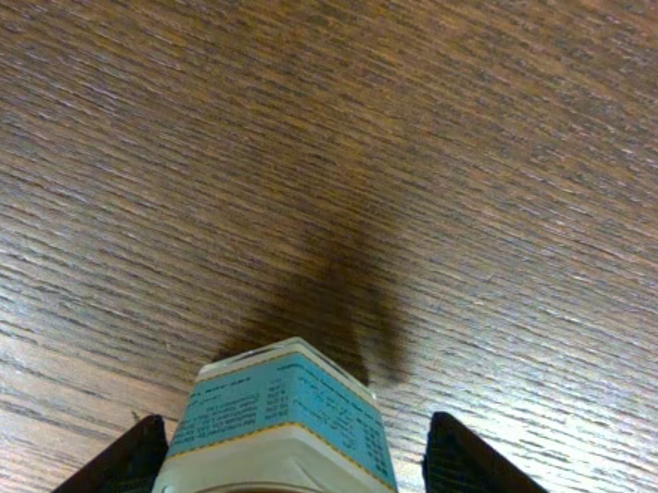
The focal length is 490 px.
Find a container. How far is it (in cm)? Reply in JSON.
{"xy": [279, 466], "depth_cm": 6.6}
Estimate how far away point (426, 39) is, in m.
0.086
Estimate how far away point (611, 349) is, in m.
0.105
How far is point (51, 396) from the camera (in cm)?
11.1
